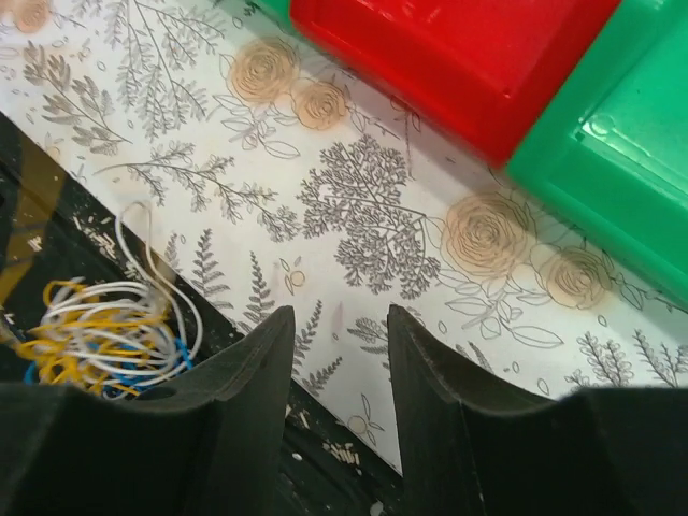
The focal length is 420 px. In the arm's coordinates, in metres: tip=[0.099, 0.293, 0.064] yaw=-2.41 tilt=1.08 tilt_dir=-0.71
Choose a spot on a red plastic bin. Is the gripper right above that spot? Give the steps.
Red plastic bin: at (478, 65)
Spot straight below the gripper: (365, 323)
Gap right in the image ≈ 0.052 m
Gap up in the image ≈ 0.093 m
Image right, in the arm's axes = (cos(yaw), sin(yaw)) = (cos(-2.41), sin(-2.41)) = (-0.744, -0.668)
Image up, in the arm's axes = (-sin(yaw), cos(yaw)) = (0.668, -0.744)
Move = gap right × image right + gap up × image up = 0.052 × (-0.744, -0.668) + 0.093 × (0.668, -0.744) = (0.023, -0.104) m
New position = tip + move = (0.099, 0.293) + (0.023, -0.104) = (0.122, 0.189) m
Distance to move = √(0.023² + (-0.104)²) = 0.107 m
Lined up (within 0.02 m)? 0.107 ≥ 0.02, so no
